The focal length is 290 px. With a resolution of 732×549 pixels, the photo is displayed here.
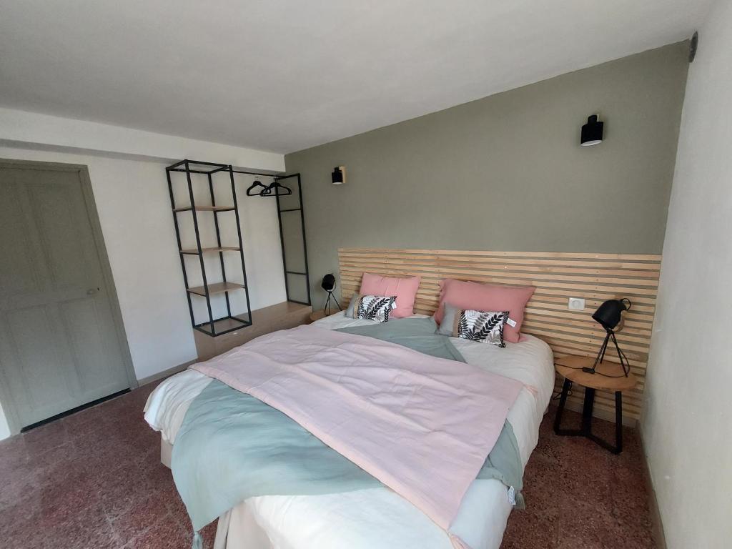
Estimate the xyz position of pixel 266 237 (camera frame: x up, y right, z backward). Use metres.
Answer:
(0.48, -1.31, -3.82)

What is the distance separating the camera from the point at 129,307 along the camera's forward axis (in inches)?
113

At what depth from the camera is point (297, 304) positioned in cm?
399

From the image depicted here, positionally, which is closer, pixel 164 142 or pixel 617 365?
pixel 617 365

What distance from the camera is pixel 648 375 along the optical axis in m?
1.86

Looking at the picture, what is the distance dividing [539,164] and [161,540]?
3.19 meters

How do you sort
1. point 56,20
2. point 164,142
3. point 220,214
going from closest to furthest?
point 56,20 < point 164,142 < point 220,214

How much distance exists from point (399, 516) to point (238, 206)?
349 centimetres

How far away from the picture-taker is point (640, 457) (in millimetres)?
1767

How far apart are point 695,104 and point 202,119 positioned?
314 centimetres

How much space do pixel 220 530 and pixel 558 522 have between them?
5.22 ft

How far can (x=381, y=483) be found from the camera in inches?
39.9

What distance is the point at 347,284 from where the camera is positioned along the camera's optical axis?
3.47m

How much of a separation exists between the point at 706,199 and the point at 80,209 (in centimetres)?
412

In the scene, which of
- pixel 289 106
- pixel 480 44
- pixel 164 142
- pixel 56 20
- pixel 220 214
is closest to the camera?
pixel 56 20

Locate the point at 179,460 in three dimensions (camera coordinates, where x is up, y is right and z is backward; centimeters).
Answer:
(-81, -82, -127)

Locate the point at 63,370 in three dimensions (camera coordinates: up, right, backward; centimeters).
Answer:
(-84, -264, -253)

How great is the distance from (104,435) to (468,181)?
3555 mm

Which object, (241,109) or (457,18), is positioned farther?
(241,109)

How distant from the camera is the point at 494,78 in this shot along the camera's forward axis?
1.96 metres

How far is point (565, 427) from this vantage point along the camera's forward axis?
2.06m

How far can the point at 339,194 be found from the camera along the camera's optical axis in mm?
3303

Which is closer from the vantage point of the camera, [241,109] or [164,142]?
[241,109]
